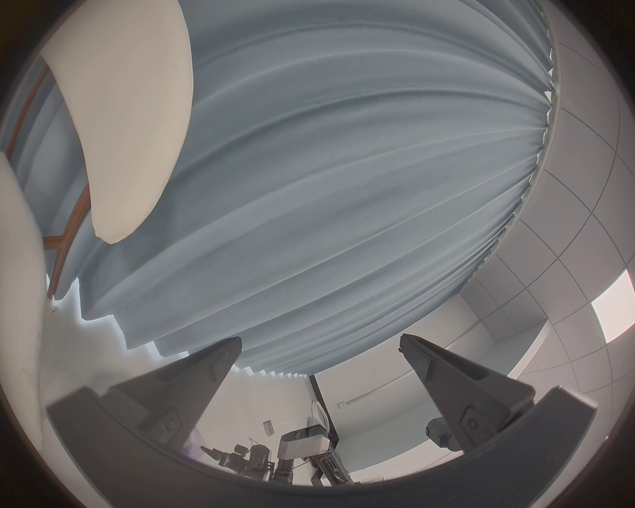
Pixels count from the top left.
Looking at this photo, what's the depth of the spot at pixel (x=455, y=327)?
206.2cm from the camera.
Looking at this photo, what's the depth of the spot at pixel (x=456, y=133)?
29.0cm from the camera.
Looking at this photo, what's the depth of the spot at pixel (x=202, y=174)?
27.0cm from the camera.
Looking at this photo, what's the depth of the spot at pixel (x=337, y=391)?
205.3cm from the camera.
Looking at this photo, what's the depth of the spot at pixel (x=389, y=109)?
28.2cm from the camera.
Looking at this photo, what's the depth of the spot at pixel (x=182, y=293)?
39.0cm from the camera.
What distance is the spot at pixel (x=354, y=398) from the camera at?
193.9cm, roughly.
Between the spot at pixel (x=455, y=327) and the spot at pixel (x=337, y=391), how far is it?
200.8cm or so.
